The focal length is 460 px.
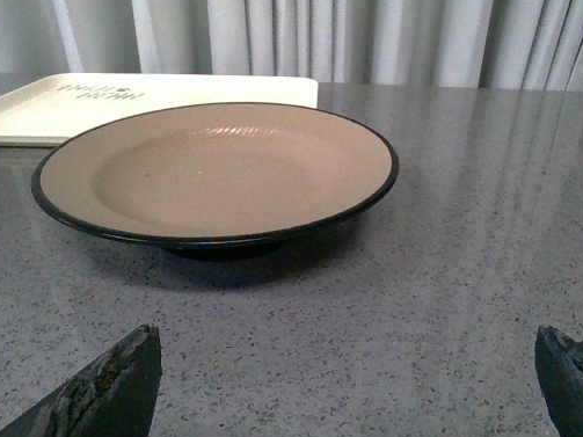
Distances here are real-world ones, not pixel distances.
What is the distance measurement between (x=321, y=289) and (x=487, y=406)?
103mm

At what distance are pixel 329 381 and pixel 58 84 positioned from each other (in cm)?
63.2

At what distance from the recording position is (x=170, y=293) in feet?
0.826

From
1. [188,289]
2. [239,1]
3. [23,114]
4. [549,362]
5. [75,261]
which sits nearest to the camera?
[549,362]

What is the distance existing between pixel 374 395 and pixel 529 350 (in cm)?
8.1

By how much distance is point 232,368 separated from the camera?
0.204 metres

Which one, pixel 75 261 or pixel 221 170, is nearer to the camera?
pixel 75 261

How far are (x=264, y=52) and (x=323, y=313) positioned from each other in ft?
1.793

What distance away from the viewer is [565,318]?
9.20 inches

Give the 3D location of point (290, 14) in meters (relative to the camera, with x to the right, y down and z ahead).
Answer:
(-0.002, -0.289, 0.664)

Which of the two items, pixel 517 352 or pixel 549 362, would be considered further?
pixel 517 352

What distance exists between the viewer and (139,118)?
0.359 meters

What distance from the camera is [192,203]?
0.317m

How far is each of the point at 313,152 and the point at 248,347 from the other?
179 millimetres

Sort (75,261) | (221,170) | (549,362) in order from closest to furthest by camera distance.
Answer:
1. (549,362)
2. (75,261)
3. (221,170)

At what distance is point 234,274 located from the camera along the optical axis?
26.8 cm

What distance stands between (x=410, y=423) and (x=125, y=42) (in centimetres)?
72.8

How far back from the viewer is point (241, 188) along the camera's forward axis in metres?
0.332

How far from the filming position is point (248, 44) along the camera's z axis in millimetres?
703

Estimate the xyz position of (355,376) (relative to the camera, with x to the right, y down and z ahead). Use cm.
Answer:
(2.8, 6.9, 20.0)

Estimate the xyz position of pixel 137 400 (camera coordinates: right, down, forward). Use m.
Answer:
(-0.030, 0.035, 0.088)

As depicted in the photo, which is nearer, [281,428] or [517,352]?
[281,428]

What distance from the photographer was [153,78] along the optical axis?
0.683 meters
